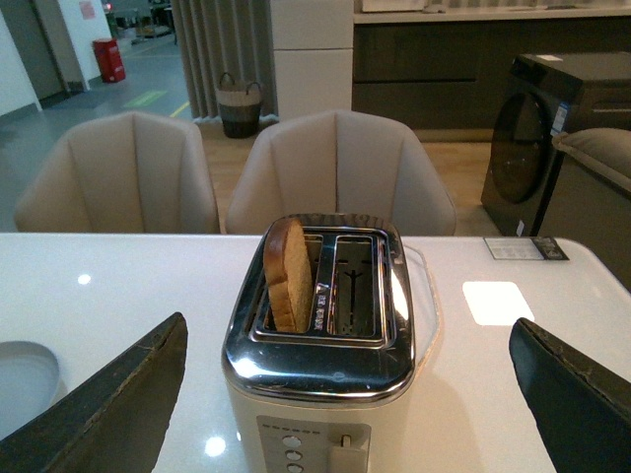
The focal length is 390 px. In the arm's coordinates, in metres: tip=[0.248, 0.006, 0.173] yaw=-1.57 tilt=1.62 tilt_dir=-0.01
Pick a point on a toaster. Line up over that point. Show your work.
Toaster: pixel (320, 370)
Spot straight below the gripper: below the picture
Gap right in the picture ≈ -0.008 m
Gap up in the picture ≈ 0.126 m
Picture right, in the arm's axes = (cos(yaw), sin(yaw)) = (cos(-1.57), sin(-1.57)) = (0.001, -1.000)
Picture up, in the arm's axes = (-sin(yaw), cos(yaw)) = (1.000, 0.001)
Move = gap right · picture right + gap up · picture up = -0.008 · (0.001, -1.000) + 0.126 · (1.000, 0.001) = (0.126, 0.008) m
Target = tip + move = (0.248, 0.006) + (0.126, 0.008) = (0.374, 0.014) m
Length of the move = √(0.126² + 0.008²) = 0.126 m
Already lined up (within 0.02 m)? 0.126 ≥ 0.02, so no
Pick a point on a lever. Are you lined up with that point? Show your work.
Lever: pixel (342, 456)
Spot straight below the gripper: below the picture
Gap right in the picture ≈ 0.005 m
Gap up in the picture ≈ 0.100 m
Picture right, in the arm's axes = (cos(yaw), sin(yaw)) = (cos(-1.57), sin(-1.57)) = (0.001, -1.000)
Picture up, in the arm's axes = (-sin(yaw), cos(yaw)) = (1.000, 0.001)
Move = gap right · picture right + gap up · picture up = 0.005 · (0.001, -1.000) + 0.100 · (1.000, 0.001) = (0.100, -0.005) m
Target = tip + move = (0.248, 0.006) + (0.100, -0.005) = (0.348, 0.001) m
Length of the move = √(0.100² + (-0.005)²) = 0.100 m
Lined up (within 0.02 m)? 0.100 ≥ 0.02, so no
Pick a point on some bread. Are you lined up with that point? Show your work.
Bread: pixel (288, 277)
Spot straight below the gripper: below the picture
Gap right in the picture ≈ -0.034 m
Gap up in the picture ≈ 0.203 m
Picture right, in the arm's axes = (cos(yaw), sin(yaw)) = (cos(-1.57), sin(-1.57)) = (0.001, -1.000)
Picture up, in the arm's axes = (-sin(yaw), cos(yaw)) = (1.000, 0.001)
Move = gap right · picture right + gap up · picture up = -0.034 · (0.001, -1.000) + 0.203 · (1.000, 0.001) = (0.203, 0.034) m
Target = tip + move = (0.248, 0.006) + (0.203, 0.034) = (0.451, 0.040) m
Length of the move = √(0.203² + 0.034²) = 0.206 m
Lined up (within 0.02 m)? 0.206 ≥ 0.02, so no
